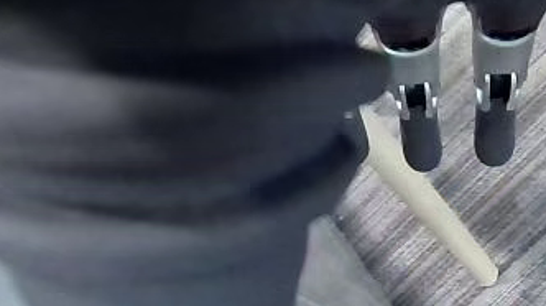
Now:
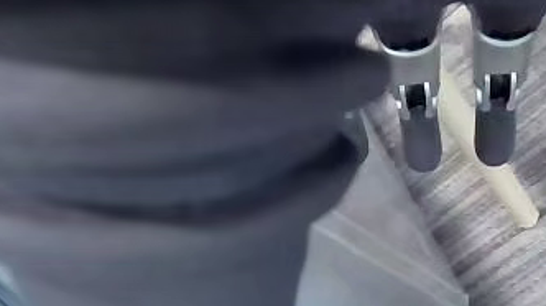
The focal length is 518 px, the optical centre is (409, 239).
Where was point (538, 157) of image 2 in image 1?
[489, 214]
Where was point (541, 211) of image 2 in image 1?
[500, 267]
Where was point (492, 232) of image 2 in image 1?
[453, 295]
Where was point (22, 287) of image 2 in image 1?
on the gripper
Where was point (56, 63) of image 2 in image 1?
on the gripper
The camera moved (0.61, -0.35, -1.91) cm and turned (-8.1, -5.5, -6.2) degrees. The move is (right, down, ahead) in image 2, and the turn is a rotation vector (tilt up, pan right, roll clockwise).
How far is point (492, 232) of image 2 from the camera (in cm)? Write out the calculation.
Match in image 1: (453, 295)
Lens distortion: small
With the camera's turn undone = (453, 295) rotated by (8.1, 5.5, 6.2) degrees = (501, 229)
Shift in x = 501 − 492 = 9 px, too small to triangulate
Depth by eye ≈ 56.7 cm
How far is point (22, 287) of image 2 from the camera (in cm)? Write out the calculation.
Match in image 1: it moves with the camera, so can't triangulate
Depth by eye ≈ 6.0 cm
